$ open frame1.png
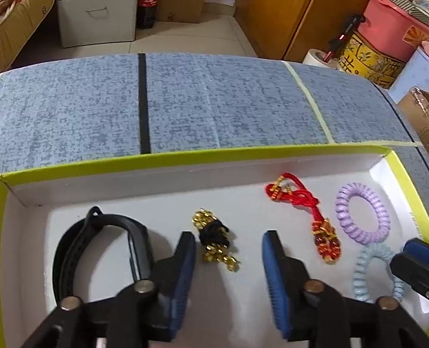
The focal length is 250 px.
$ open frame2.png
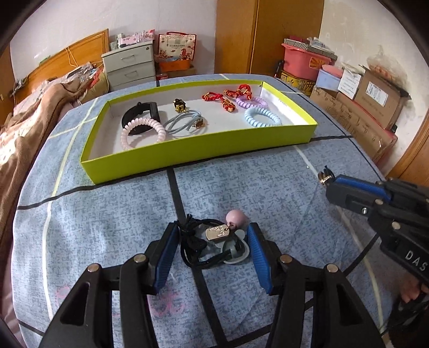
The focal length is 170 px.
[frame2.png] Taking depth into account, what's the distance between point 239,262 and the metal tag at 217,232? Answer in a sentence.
A string stretched from point 239,262 to the metal tag at 217,232 would measure 2.8 centimeters.

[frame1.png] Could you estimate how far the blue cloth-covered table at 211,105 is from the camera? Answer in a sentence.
The camera depth at the blue cloth-covered table at 211,105 is 19.2 centimeters.

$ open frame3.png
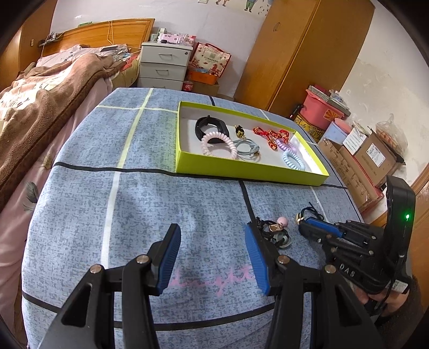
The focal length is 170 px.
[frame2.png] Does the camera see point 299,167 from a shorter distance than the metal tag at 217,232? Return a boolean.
False

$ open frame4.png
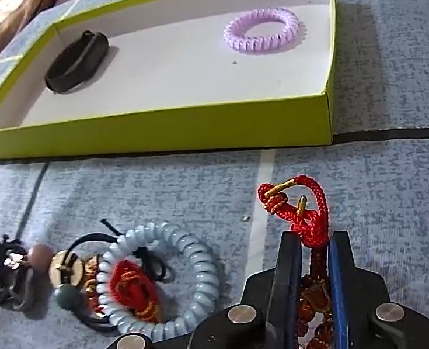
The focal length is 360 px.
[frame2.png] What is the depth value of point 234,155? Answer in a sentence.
From where the picture was taken, point 234,155 is about 17.2 centimeters away.

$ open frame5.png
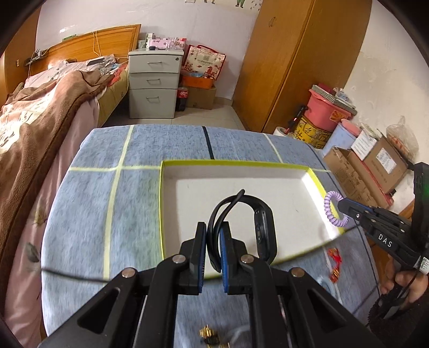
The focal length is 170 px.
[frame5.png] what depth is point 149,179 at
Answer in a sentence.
From the lens, point 149,179 is about 22.9 centimeters away.

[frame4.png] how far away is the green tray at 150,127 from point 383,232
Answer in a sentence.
Going straight from point 383,232 to the green tray at 150,127 covers 12.0 centimeters.

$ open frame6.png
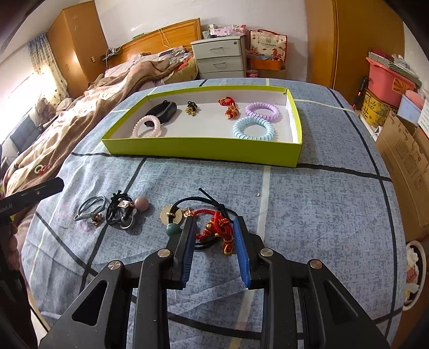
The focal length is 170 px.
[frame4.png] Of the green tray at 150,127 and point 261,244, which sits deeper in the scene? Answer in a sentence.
Of the pair the green tray at 150,127 and point 261,244, the one farther out is the green tray at 150,127.

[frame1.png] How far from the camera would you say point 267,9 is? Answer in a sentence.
From the lens, point 267,9 is about 98.8 centimeters away.

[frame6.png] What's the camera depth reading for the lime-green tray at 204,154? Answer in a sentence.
The lime-green tray at 204,154 appears at a camera distance of 18.0 centimeters.

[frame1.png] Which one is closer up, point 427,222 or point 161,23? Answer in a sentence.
Of point 161,23 and point 427,222, the one nearer the lens is point 427,222.

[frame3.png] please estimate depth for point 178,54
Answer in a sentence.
Point 178,54 has a depth from the camera of 92.9 centimeters.

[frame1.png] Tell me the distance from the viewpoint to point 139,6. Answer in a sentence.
Point 139,6 appears at a camera distance of 103.4 centimeters.

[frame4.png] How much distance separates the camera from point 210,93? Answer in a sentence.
The estimated depth of point 210,93 from the camera is 21.4 centimeters.

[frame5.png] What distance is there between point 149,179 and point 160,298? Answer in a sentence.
The real-world distance between point 149,179 and point 160,298 is approximately 20.0 centimeters.

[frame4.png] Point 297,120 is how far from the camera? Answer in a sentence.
The distance from the camera to point 297,120 is 15.5 centimeters.

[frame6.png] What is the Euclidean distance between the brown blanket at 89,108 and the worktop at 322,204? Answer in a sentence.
The 3D distance between the brown blanket at 89,108 and the worktop at 322,204 comes to 125.4 centimeters.

